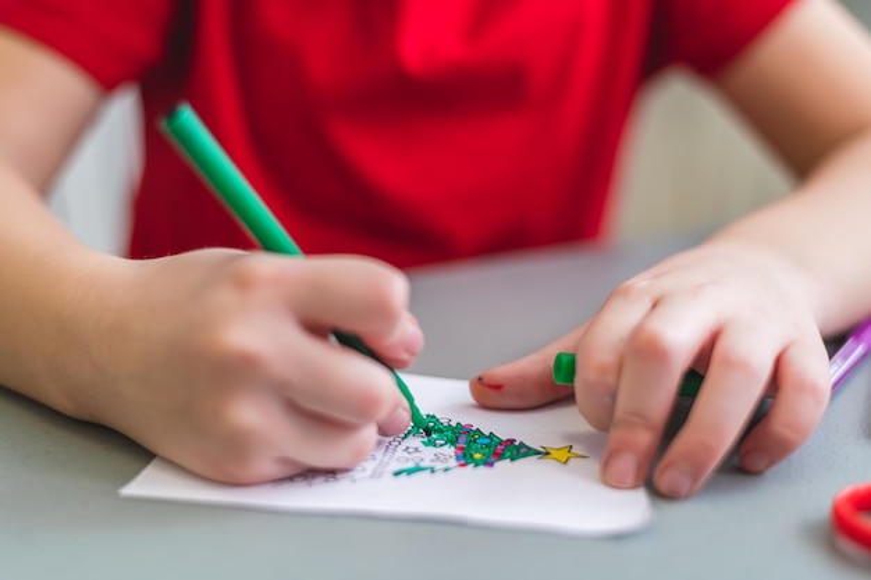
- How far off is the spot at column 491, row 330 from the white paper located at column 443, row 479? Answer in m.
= 0.135
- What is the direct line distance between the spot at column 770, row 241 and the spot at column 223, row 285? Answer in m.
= 0.203
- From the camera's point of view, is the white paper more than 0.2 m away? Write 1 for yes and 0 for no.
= 1
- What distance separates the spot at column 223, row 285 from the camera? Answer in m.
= 0.371
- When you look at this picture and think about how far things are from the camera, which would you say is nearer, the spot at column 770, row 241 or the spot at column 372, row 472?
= spot at column 372, row 472
